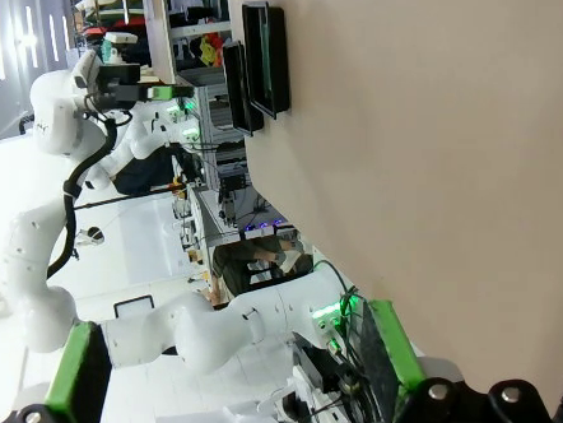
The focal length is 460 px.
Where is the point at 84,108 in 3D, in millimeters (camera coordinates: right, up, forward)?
(-369, 193, 798)

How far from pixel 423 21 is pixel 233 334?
29.83 inches

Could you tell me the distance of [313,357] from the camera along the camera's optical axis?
4.084ft

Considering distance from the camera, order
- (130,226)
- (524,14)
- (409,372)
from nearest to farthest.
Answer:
1. (409,372)
2. (524,14)
3. (130,226)

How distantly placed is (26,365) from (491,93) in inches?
175.86

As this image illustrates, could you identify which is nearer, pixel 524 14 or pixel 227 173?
pixel 524 14

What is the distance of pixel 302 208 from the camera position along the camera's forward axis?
2.555 ft

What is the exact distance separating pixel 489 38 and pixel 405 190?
7.79 inches

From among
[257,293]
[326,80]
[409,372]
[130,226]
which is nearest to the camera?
[409,372]

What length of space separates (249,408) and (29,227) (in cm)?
90.5

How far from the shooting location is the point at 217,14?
320.4 cm

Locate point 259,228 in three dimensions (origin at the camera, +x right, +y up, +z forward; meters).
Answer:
(-0.151, -0.117, 3.132)

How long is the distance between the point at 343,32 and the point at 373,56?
0.238ft

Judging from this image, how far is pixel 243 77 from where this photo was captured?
88.3 centimetres

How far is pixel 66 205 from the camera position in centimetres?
83.8

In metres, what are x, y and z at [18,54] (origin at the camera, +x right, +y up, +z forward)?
(-3.290, 1.978, 4.898)

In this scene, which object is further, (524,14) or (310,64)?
(310,64)

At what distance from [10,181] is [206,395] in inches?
107.79

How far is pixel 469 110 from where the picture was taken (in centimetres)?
34.9

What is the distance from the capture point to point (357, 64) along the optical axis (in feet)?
1.648

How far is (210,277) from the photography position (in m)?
2.854

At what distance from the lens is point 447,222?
1.347 feet

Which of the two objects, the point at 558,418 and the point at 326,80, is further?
the point at 326,80
